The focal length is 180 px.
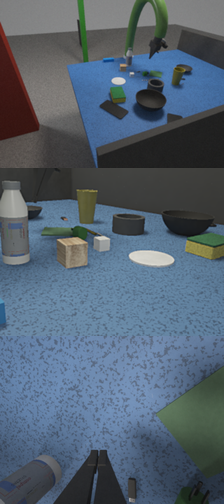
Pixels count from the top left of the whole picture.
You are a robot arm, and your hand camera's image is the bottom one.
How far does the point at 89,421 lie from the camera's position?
0.742 ft

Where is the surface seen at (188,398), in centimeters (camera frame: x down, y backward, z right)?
(-2.1, -17.4, 7.5)

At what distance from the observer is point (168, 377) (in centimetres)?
17.9

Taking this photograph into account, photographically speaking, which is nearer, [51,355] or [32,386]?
[51,355]

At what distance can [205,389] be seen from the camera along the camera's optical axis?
166 millimetres

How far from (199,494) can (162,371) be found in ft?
0.452

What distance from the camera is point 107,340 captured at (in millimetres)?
190

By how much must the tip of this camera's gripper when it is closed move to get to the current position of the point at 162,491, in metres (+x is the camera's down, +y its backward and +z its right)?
(0.064, -0.094, 0.071)

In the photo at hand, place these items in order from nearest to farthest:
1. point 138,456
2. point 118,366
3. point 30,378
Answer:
1. point 118,366
2. point 138,456
3. point 30,378

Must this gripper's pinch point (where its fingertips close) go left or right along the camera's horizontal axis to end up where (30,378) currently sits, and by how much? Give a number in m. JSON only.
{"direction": "left", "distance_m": 0.100}

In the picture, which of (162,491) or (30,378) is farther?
(30,378)

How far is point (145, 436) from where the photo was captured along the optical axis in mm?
205

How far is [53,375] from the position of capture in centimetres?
22.6

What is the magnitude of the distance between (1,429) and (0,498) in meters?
0.138

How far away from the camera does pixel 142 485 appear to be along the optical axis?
22.5 centimetres

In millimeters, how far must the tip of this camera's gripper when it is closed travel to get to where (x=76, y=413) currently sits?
116

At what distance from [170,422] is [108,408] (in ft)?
0.236

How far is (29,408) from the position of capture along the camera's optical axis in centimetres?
25.6

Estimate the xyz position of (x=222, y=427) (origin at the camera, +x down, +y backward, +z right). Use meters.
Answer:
(0.007, -0.170, 0.106)

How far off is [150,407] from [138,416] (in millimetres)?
17

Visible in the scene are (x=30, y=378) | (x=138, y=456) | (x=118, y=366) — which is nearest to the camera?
(x=118, y=366)

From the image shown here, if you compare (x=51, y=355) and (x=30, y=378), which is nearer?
(x=51, y=355)

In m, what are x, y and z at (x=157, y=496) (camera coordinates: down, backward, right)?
(0.096, -0.223, 0.057)

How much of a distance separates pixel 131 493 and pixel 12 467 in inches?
8.37

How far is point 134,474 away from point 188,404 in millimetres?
109

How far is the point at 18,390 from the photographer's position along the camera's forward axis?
25.4 centimetres

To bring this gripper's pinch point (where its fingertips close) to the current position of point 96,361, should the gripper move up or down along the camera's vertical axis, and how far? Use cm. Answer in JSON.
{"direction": "up", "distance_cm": 8.9}
